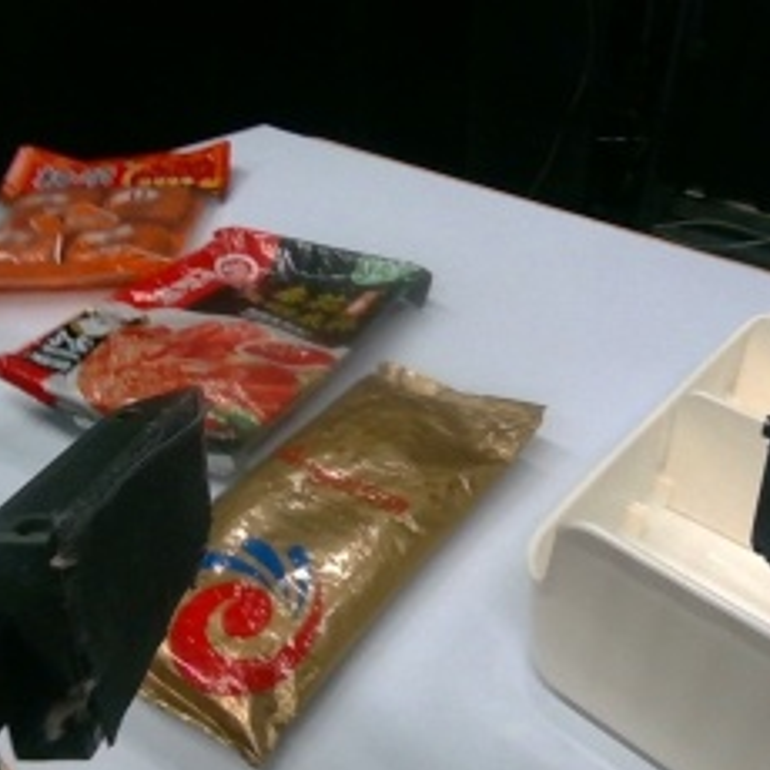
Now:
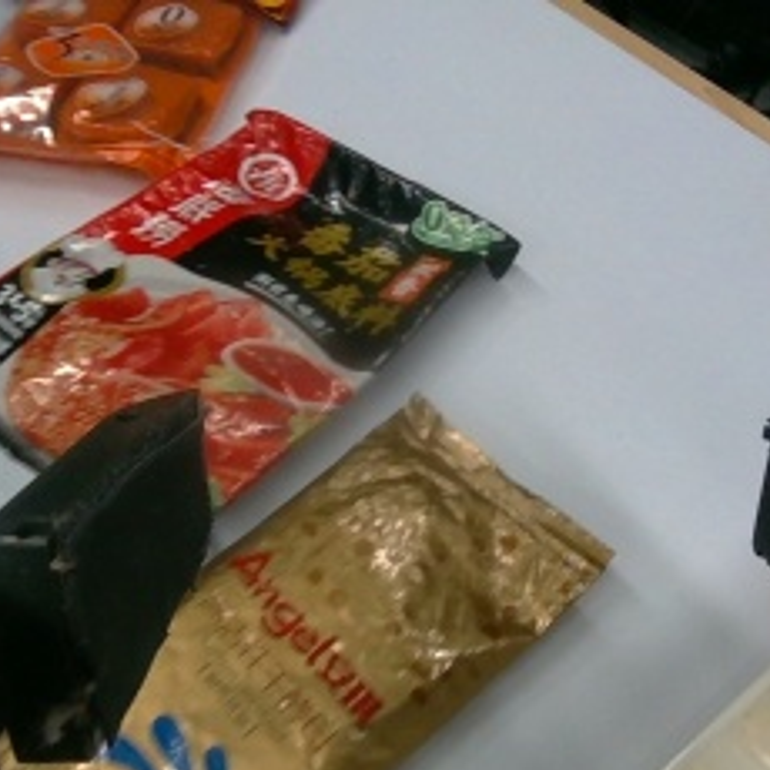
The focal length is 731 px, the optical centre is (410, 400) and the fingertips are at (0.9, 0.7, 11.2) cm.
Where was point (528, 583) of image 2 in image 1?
[491, 436]
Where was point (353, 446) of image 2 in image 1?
[346, 389]
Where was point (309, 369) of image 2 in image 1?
[302, 351]
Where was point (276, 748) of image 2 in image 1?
[339, 537]
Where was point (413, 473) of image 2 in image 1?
[392, 395]
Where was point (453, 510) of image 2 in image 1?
[427, 408]
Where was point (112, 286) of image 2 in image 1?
[141, 324]
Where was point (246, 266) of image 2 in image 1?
[237, 306]
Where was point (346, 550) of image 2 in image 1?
[359, 435]
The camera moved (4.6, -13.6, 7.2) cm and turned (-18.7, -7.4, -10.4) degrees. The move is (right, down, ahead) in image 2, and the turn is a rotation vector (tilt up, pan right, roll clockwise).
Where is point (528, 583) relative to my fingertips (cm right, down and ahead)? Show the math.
Same point in image 1: (491, 436)
Lens distortion: small
Without the rotation = (491, 436) rotated by (18.7, 7.4, 10.4) degrees = (608, 215)
Disparity in y = 215 - 583 = -368 px
Pixels from centre = 215 - 400 = -185 px
Depth = (focal length × move down - pixels from centre × move ahead) / disparity = (731 × (-13.6) - (-185) × 7.2) / (-368) = (-9941.6 - (-1332)) / (-368) = -8609.6 / (-368) = 23.4 cm
Right of the camera = (x - centre x) × depth / focal length = (528 - 410) × 23.4 / 731 = 3.8 cm
Down from the camera = (y - centre y) × depth / focal length = (583 - 400) × 23.4 / 731 = 5.9 cm
From the fingertips = (right, down, depth) - fingertips = (3.8, 5.9, 23.4) - (0.9, 0.7, 11.2) = (2.9, 5.2, 12.2) cm
Between the fingers? no
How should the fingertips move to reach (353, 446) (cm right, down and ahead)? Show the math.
Same point in image 1: (346, 389)
Lens distortion: small
Without the rotation = (346, 389) rotated by (18.7, 7.4, 10.4) degrees = (466, 138)
Disparity in y = 138 - 446 = -308 px
Pixels from centre = 138 - 400 = -262 px
Depth = (focal length × move down - pixels from centre × move ahead) / disparity = (731 × (-13.6) - (-262) × 7.2) / (-308) = (-9941.6 - (-1886.4)) / (-308) = -8055.2 / (-308) = 26.2 cm
Right of the camera = (x - centre x) × depth / focal length = (353 - 410) × 26.2 / 731 = -2.0 cm
Down from the camera = (y - centre y) × depth / focal length = (446 - 400) × 26.2 / 731 = 1.6 cm
From the fingertips = (right, down, depth) - fingertips = (-2.0, 1.6, 26.2) - (0.9, 0.7, 11.2) = (-2.9, 0.9, 15.0) cm
Between the fingers? no
